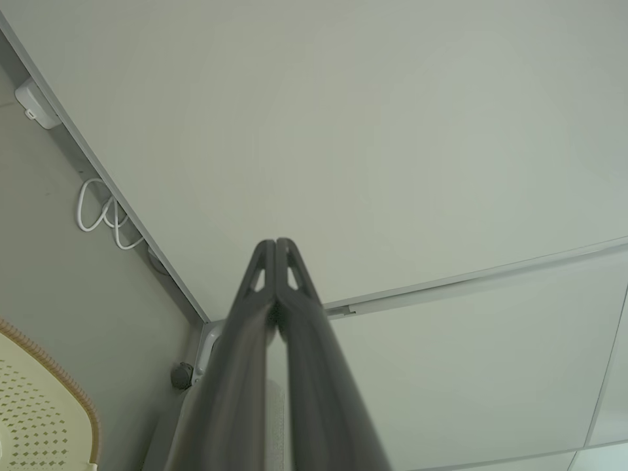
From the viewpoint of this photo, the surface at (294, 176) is seventy centimetres away.
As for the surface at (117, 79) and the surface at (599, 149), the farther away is the surface at (599, 149).
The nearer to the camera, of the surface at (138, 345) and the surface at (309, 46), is the surface at (309, 46).
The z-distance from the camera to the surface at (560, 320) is ninety-eight centimetres.
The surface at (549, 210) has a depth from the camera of seventy-eight centimetres.
